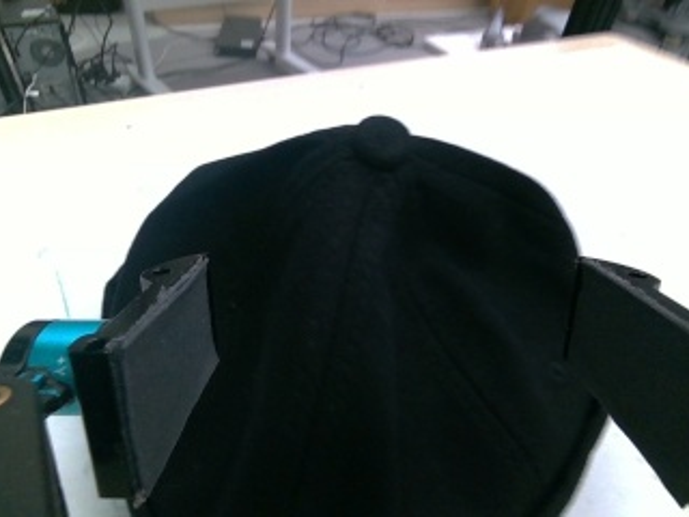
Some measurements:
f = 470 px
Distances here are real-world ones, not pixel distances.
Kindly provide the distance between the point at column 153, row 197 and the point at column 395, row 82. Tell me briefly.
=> Looks like 26.1 centimeters.
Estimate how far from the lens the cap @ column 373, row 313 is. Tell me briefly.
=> About 12.0 centimeters from the camera.
